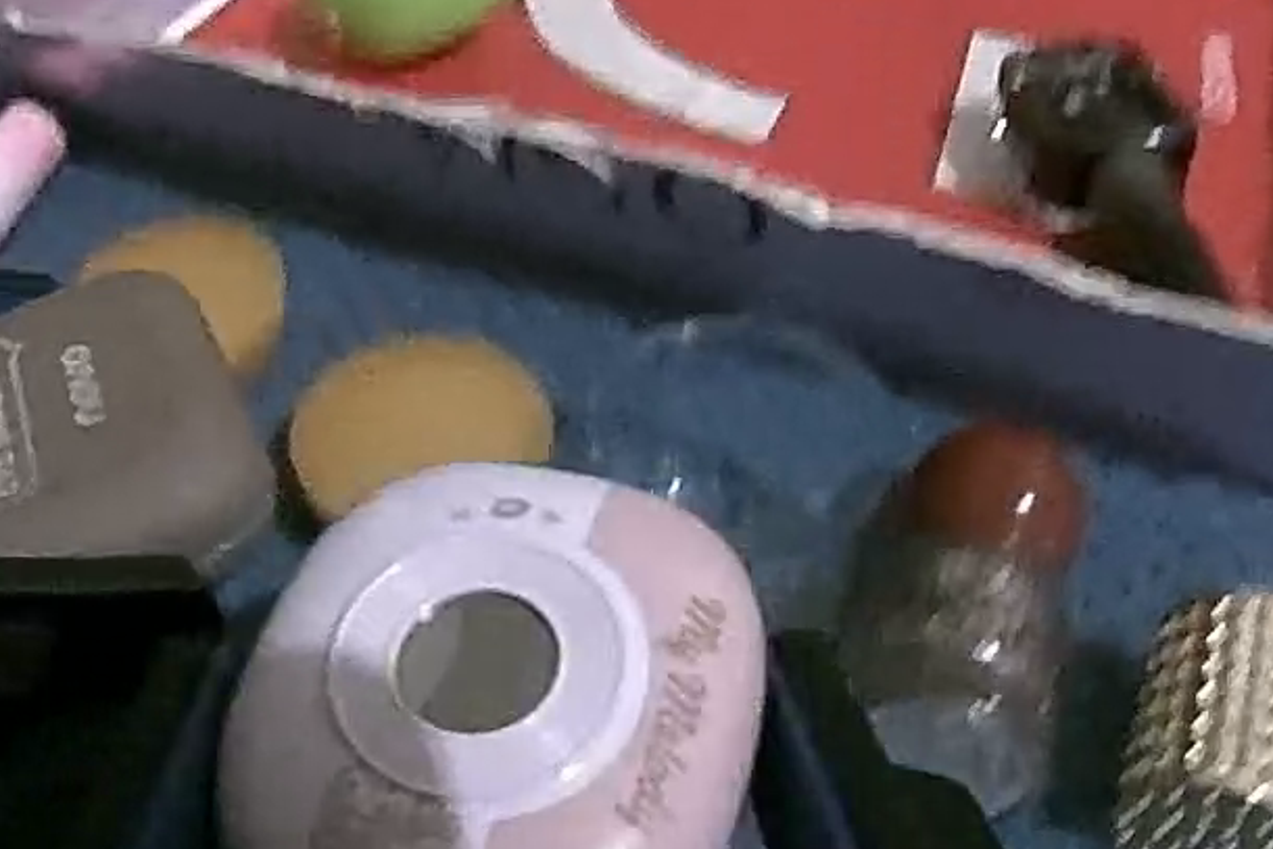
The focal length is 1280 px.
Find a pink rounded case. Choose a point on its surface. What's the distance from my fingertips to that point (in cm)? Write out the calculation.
Where the fingertips would meet: pixel (500, 693), depth ≈ 12.9 cm
Pink rounded case: pixel (508, 741), depth ≈ 9.9 cm
Forward = object depth − fingertip depth = 9.9 − 12.9 = -3.0 cm
Right of the fingertips ≈ 0.0 cm
Down from the fingertips ≈ -0.4 cm
Straight-line distance = √(forward² + right² + down²) = √((-3.0)² + 0.0² + (-0.4)²) = 3.0 cm
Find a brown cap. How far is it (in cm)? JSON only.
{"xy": [1000, 493], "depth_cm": 15.9}
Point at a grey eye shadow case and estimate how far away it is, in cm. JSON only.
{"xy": [59, 439], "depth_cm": 13.4}
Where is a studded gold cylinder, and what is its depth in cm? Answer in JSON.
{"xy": [1228, 731], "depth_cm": 12.9}
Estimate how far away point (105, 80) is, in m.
0.239
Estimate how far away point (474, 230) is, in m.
0.227
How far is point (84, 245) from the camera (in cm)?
24.3
